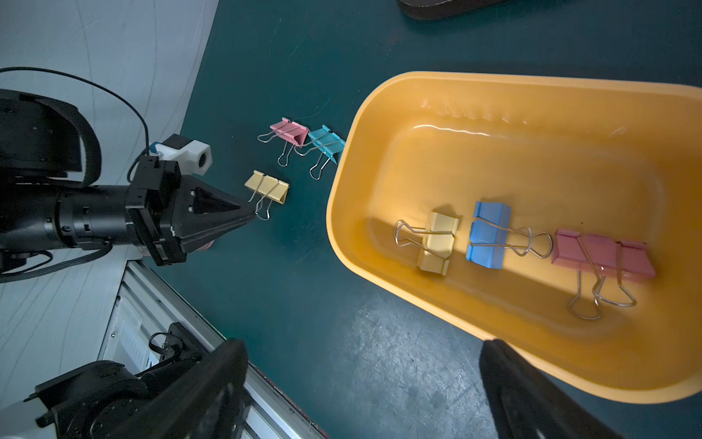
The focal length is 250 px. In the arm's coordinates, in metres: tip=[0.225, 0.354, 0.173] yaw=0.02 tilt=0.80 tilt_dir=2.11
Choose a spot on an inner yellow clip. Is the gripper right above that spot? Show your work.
Inner yellow clip: at (437, 244)
Spot straight below the gripper: (433, 305)
Offset right in the picture ≈ 0.010 m
Offset up in the picture ≈ 0.054 m
Picture right, in the arm's axes = (cos(yaw), sin(yaw)) = (cos(0.02), sin(0.02)) = (1.000, 0.020)
Picture up, in the arm's axes = (-sin(yaw), cos(yaw)) = (-0.020, 1.000)
Move = offset right * picture right + offset up * picture up = 0.010 * (1.000, 0.020) + 0.054 * (-0.020, 1.000) = (0.009, 0.054) m
Target = tip + move = (0.225, 0.354) + (0.009, 0.054) = (0.234, 0.408) m
Distance to move = sqrt(0.009^2 + 0.054^2) = 0.055 m
Lined up (within 0.02 m)? 0.055 >= 0.02, so no
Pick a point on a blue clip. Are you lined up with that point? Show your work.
Blue clip: at (489, 235)
Spot straight below the gripper: (433, 305)
Offset right in the picture ≈ 0.053 m
Offset up in the picture ≈ 0.060 m
Picture right, in the arm's axes = (cos(yaw), sin(yaw)) = (cos(0.02), sin(0.02)) = (1.000, 0.020)
Picture up, in the arm's axes = (-sin(yaw), cos(yaw)) = (-0.020, 1.000)
Move = offset right * picture right + offset up * picture up = 0.053 * (1.000, 0.020) + 0.060 * (-0.020, 1.000) = (0.052, 0.061) m
Target = tip + move = (0.225, 0.354) + (0.052, 0.061) = (0.277, 0.415) m
Distance to move = sqrt(0.052^2 + 0.061^2) = 0.080 m
Lined up (within 0.02 m)? 0.080 >= 0.02, so no
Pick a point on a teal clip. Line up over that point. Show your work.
Teal clip: at (324, 143)
Spot straight below the gripper: (433, 305)
Offset right in the picture ≈ -0.127 m
Offset up in the picture ≈ 0.182 m
Picture right, in the arm's axes = (cos(yaw), sin(yaw)) = (cos(0.02), sin(0.02)) = (1.000, 0.020)
Picture up, in the arm's axes = (-sin(yaw), cos(yaw)) = (-0.020, 1.000)
Move = offset right * picture right + offset up * picture up = -0.127 * (1.000, 0.020) + 0.182 * (-0.020, 1.000) = (-0.131, 0.179) m
Target = tip + move = (0.225, 0.354) + (-0.131, 0.179) = (0.094, 0.533) m
Distance to move = sqrt((-0.131)^2 + 0.179^2) = 0.222 m
Already lined up (within 0.02 m)? 0.222 >= 0.02, so no
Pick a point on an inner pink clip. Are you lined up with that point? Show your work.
Inner pink clip: at (604, 253)
Spot straight below the gripper: (433, 305)
Offset right in the picture ≈ 0.126 m
Offset up in the picture ≈ 0.043 m
Picture right, in the arm's axes = (cos(yaw), sin(yaw)) = (cos(0.02), sin(0.02)) = (1.000, 0.020)
Picture up, in the arm's axes = (-sin(yaw), cos(yaw)) = (-0.020, 1.000)
Move = offset right * picture right + offset up * picture up = 0.126 * (1.000, 0.020) + 0.043 * (-0.020, 1.000) = (0.125, 0.046) m
Target = tip + move = (0.225, 0.354) + (0.125, 0.046) = (0.350, 0.400) m
Distance to move = sqrt(0.125^2 + 0.046^2) = 0.133 m
Lined up (within 0.02 m)? 0.133 >= 0.02, so no
